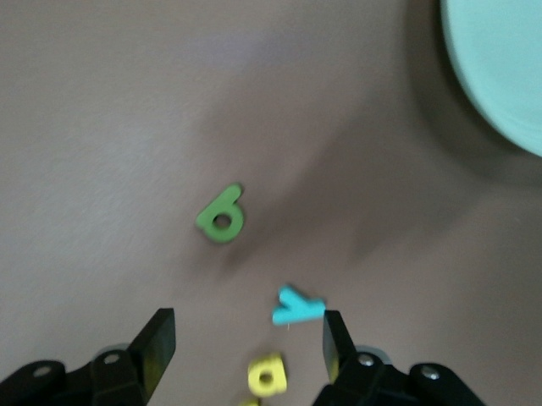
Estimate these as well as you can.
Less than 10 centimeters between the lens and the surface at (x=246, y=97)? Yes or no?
No.
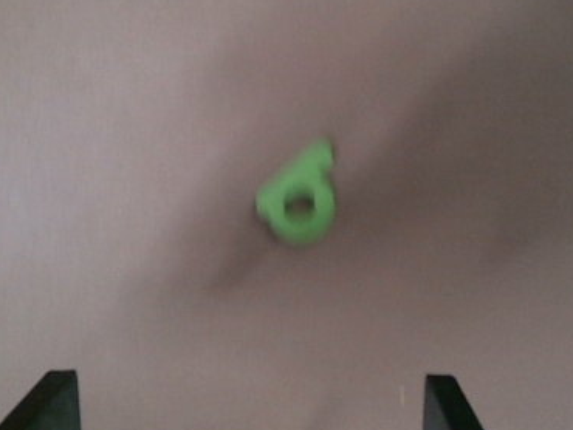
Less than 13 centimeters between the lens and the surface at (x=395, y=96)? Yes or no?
No.
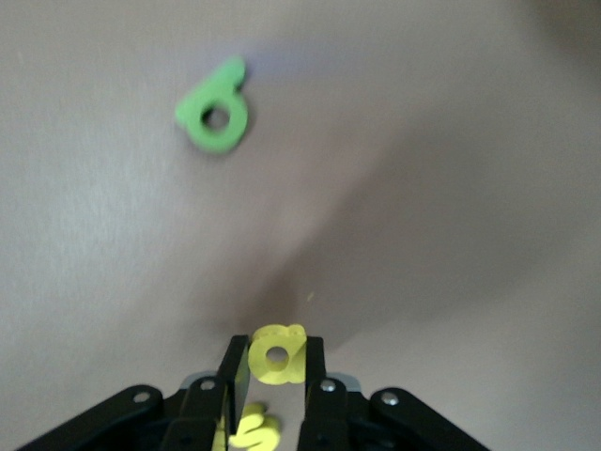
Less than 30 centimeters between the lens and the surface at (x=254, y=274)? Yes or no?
Yes.
